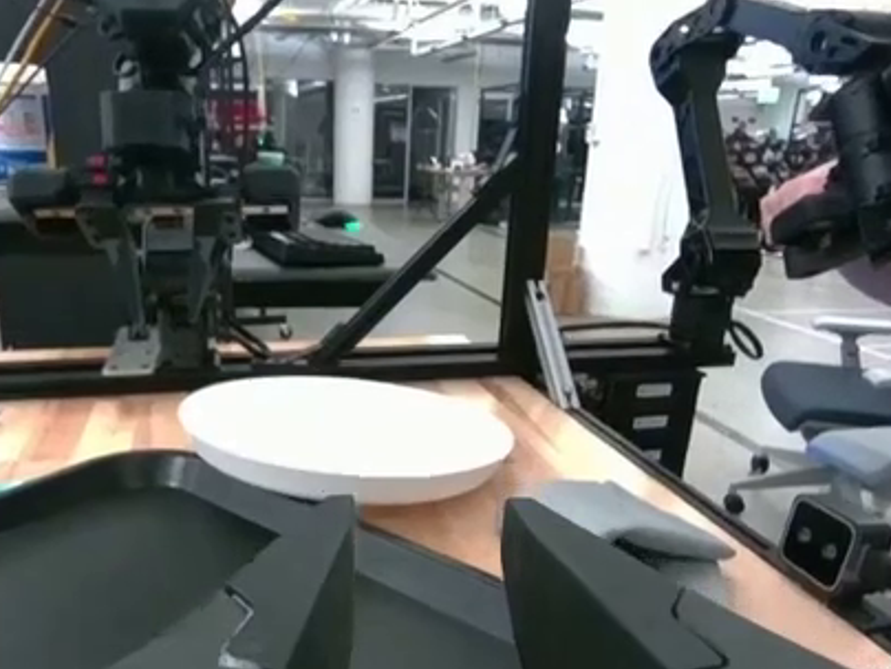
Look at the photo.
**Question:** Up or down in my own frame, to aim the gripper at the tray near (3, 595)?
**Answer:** down

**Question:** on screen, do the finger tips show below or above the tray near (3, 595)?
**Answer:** Above

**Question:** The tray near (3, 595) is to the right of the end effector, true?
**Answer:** No

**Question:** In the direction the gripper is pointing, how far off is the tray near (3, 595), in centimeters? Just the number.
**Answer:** 25.1

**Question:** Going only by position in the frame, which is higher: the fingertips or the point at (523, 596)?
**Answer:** The fingertips

